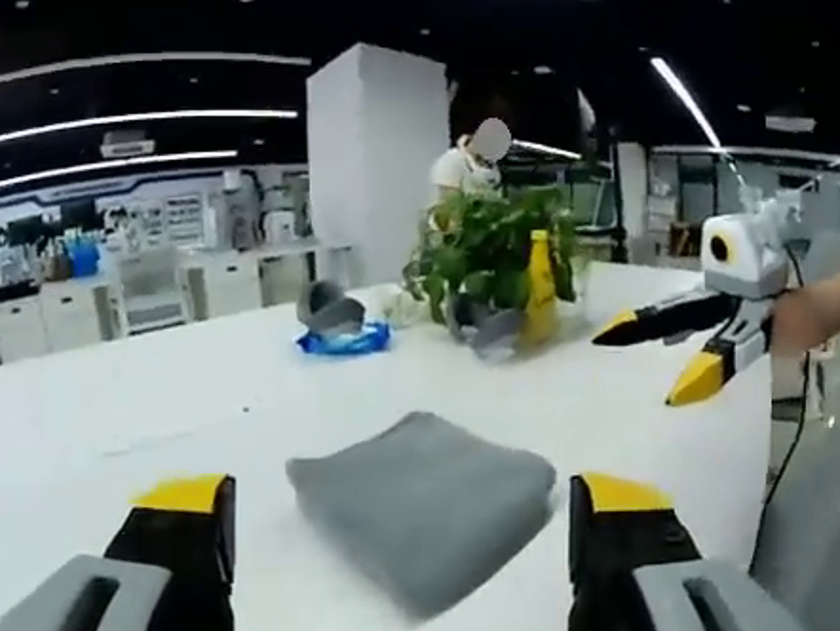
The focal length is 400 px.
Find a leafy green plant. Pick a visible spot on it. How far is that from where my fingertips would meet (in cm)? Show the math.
Where the fingertips would meet: at (409, 452), depth: about 12.4 cm
Leafy green plant: at (476, 251), depth: about 75.1 cm
Ahead = object depth - fingertip depth = 75.1 - 12.4 = 62.7 cm
Right of the fingertips: about 11.4 cm
Down from the fingertips: about -13.6 cm
Total distance = sqrt(ahead^2 + right^2 + down^2) = sqrt(62.7^2 + 11.4^2 + (-13.6)^2) = 65.2 cm
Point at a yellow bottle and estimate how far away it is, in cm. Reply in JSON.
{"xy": [542, 295], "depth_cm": 71.3}
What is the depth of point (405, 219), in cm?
358.2
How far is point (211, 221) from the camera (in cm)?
341.6
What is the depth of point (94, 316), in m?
1.95
